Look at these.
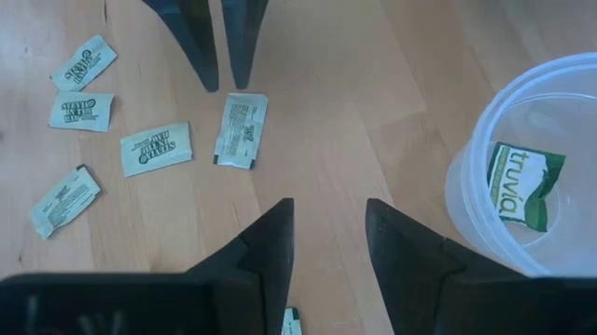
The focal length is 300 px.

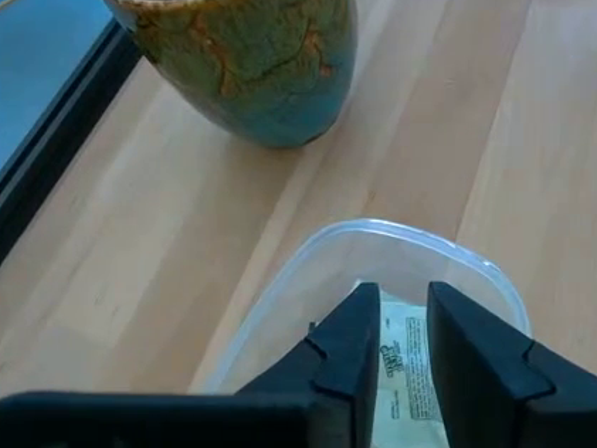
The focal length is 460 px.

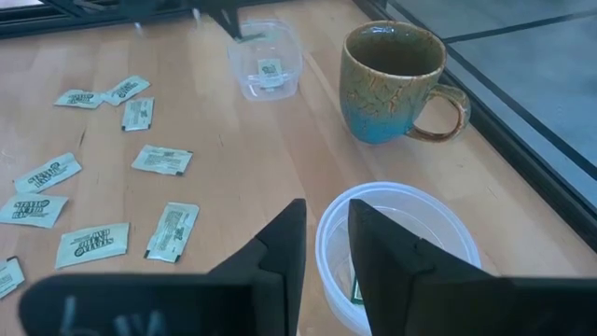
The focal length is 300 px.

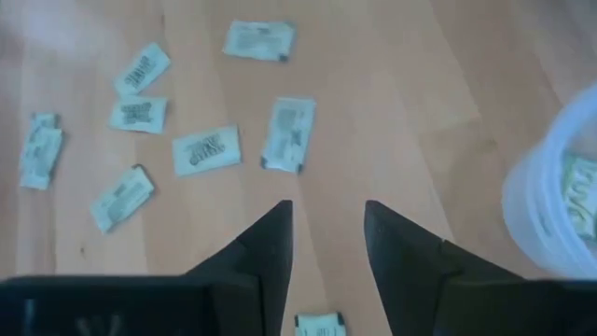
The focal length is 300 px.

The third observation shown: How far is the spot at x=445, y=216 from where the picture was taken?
~21.6 centimetres

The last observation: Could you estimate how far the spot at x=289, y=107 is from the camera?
~25.2 centimetres

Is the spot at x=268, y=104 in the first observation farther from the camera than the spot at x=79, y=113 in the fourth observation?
no

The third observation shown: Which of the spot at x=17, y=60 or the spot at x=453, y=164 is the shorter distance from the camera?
the spot at x=453, y=164

